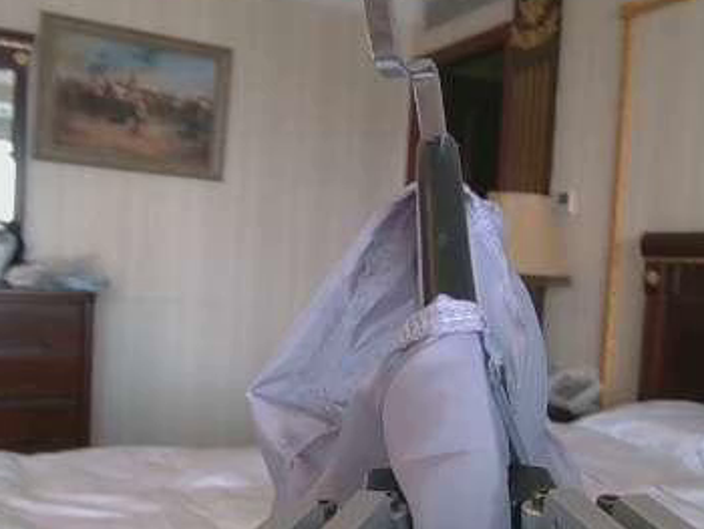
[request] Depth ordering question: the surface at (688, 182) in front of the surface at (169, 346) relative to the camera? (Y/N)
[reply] Y
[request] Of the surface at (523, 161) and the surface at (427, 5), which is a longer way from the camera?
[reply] surface at (427, 5)
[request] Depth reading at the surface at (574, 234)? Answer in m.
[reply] 3.0
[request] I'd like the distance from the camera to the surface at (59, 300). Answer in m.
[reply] 3.1
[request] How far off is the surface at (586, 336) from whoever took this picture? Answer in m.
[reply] 2.9
